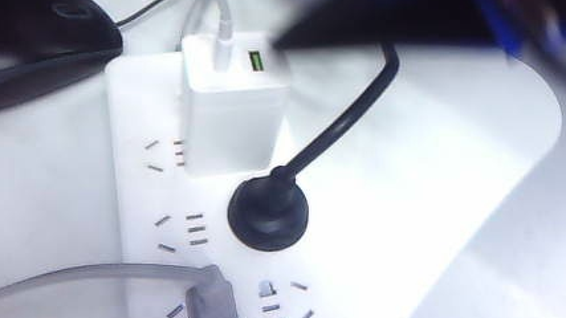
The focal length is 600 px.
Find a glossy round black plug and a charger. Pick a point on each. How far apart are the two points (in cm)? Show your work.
Glossy round black plug: pixel (268, 207), depth ~ 27.2 cm
Charger: pixel (232, 107), depth ~ 25.8 cm
Gap across the image ~ 4.8 cm
Depth gap = 27.2 - 25.8 = 1.4 cm
Total distance = sqrt(gap across the image**2 + depth gap**2) = sqrt(4.8**2 + 1.4**2) = 5.0 cm
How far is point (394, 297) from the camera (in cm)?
30.4
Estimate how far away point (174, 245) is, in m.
0.272
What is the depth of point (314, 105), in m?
0.370
